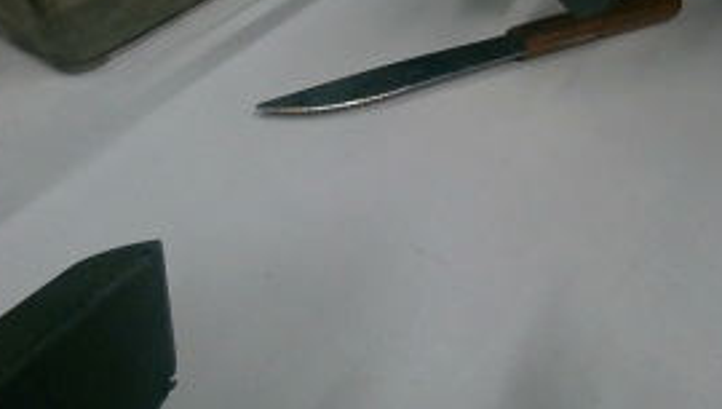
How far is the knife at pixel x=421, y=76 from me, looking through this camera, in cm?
about 22 cm

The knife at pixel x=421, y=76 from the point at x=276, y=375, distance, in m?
about 0.13 m

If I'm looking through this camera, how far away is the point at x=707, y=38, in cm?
about 26 cm

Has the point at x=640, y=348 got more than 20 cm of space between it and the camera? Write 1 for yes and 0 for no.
0

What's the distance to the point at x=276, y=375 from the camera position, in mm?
about 140 mm

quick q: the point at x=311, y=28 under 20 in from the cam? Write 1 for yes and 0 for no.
1

